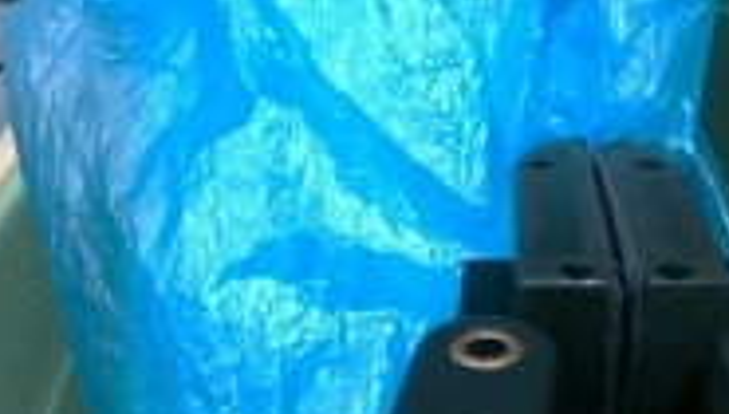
1. How far is the spot at pixel 675,360 from where the picture was taken? Round it. Tell me briefly.
8 cm from the camera.
2. Any idea how far the spot at pixel 660,277 is from the spot at pixel 683,65? Round it. Tell me briefly.
Close to 6 cm.
3. what depth is the spot at pixel 683,65 at
Round it. Tell me briefly.
Maybe 12 cm.
4. Give the 3D distance separating the spot at pixel 415,238 and the spot at pixel 620,337. Round it. Answer in a sentence.
It's about 4 cm.
5. Could you figure out which of the spot at pixel 612,384 and the spot at pixel 415,238 is farther away? Tell me briefly.
Looks like the spot at pixel 415,238.
